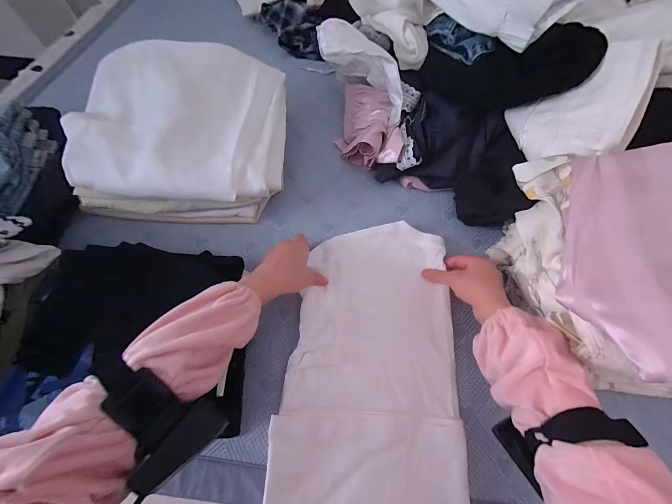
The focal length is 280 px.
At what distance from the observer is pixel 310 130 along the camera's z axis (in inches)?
23.55

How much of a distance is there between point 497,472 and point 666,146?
1.286 ft

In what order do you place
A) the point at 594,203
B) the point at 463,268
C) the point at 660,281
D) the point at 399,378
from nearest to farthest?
the point at 660,281 < the point at 594,203 < the point at 399,378 < the point at 463,268

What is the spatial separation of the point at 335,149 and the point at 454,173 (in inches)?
8.97

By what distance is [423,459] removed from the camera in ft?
1.061

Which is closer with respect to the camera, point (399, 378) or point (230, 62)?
point (399, 378)

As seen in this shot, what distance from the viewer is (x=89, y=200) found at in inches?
18.02

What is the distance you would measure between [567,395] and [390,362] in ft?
0.603

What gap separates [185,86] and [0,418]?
468 mm

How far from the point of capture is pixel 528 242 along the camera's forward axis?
351mm

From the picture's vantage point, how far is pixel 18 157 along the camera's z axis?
1.416 ft

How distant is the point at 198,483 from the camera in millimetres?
316

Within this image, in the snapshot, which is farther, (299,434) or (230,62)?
(230,62)

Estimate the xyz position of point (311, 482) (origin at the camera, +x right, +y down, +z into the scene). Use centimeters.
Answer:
(-2.7, 25.5, 31.4)

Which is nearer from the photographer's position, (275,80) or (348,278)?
(348,278)

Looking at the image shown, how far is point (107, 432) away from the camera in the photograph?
0.659 feet

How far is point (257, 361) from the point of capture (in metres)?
0.381

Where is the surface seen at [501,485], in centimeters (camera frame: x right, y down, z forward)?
(18.8, 26.6, 32.4)

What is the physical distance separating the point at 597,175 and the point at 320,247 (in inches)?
13.49

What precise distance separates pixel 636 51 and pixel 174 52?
625 millimetres

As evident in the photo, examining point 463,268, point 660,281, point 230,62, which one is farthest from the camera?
point 230,62

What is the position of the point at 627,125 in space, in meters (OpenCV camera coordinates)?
(0.353, -0.153, 0.344)

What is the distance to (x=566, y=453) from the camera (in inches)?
8.82
